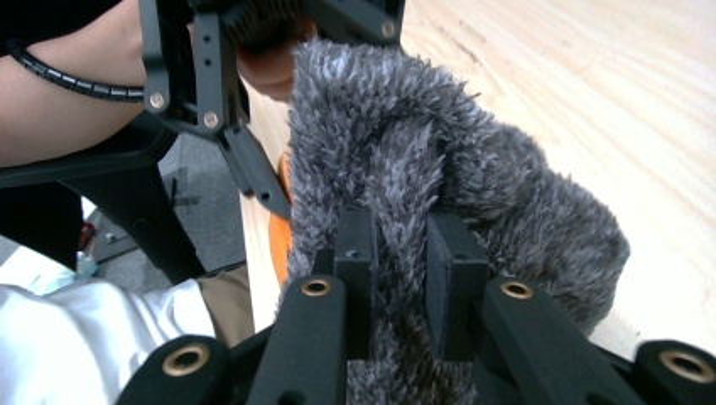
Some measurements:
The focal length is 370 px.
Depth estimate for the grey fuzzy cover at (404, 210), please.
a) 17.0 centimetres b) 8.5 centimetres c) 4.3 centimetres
b

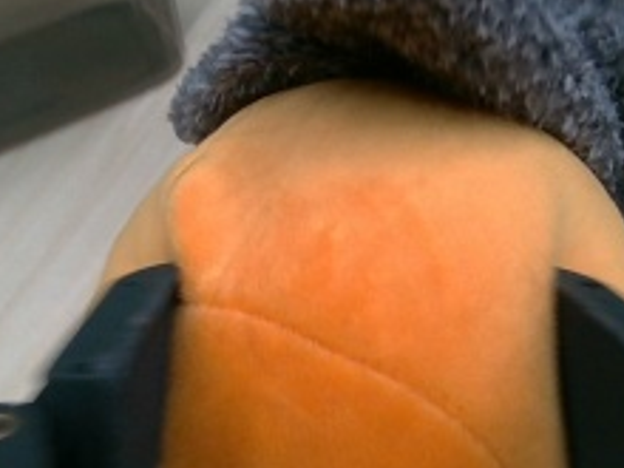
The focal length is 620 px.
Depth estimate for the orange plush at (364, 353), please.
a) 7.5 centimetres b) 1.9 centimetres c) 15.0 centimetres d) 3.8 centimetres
a

